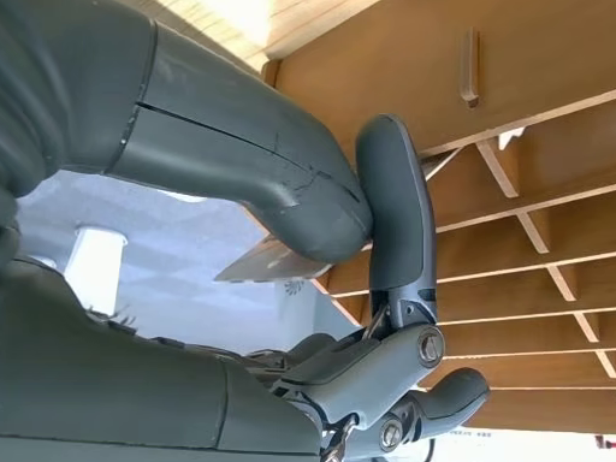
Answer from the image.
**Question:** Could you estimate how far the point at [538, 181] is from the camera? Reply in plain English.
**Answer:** From the lens, the point at [538, 181] is about 15.3 cm away.

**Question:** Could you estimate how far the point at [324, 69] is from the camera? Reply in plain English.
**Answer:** From the lens, the point at [324, 69] is about 20.9 cm away.

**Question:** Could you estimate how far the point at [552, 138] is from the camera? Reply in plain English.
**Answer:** From the lens, the point at [552, 138] is about 15.3 cm away.

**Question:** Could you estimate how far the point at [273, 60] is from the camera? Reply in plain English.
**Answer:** From the lens, the point at [273, 60] is about 23.8 cm away.

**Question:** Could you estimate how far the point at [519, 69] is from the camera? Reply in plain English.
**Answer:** From the lens, the point at [519, 69] is about 13.8 cm away.

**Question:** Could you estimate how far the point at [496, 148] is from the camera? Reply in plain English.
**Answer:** From the lens, the point at [496, 148] is about 14.7 cm away.

